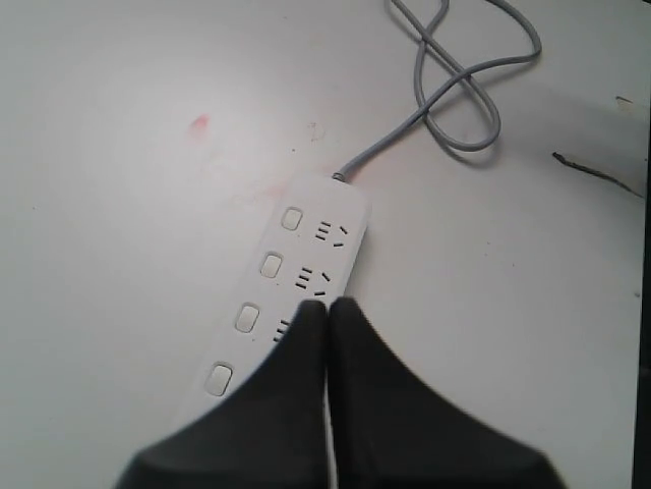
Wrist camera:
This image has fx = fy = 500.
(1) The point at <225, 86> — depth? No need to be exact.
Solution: Estimated at 0.47 meters.
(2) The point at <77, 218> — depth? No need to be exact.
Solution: Estimated at 0.38 meters.
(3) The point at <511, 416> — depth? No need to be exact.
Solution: Estimated at 0.35 meters.
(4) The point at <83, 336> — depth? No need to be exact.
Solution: Estimated at 0.34 meters.
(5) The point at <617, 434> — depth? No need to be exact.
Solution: Estimated at 0.36 meters.
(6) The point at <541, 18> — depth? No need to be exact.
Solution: Estimated at 0.59 meters.
